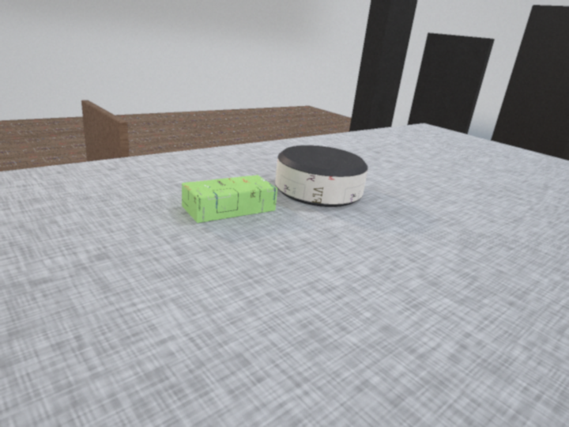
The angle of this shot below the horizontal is 24°.
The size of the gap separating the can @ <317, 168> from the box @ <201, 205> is 2 cm.
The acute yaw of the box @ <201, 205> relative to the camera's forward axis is 55°.
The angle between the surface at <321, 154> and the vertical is 90°.
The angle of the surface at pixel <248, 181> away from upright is 90°.
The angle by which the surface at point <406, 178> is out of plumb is 90°.
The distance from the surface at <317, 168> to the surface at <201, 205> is 11 cm.
